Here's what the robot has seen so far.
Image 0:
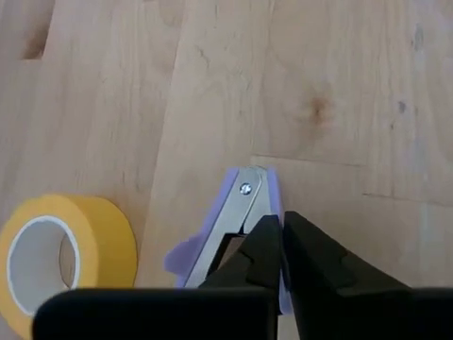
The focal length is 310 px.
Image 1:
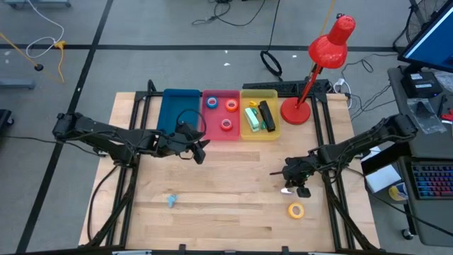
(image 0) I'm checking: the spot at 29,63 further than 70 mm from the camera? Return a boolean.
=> true
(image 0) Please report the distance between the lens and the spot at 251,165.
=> about 117 mm
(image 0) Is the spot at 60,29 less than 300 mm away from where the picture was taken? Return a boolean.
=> true
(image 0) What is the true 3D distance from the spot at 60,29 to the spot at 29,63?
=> about 24 mm
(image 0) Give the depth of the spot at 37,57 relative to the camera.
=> about 158 mm
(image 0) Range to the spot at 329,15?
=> about 110 mm
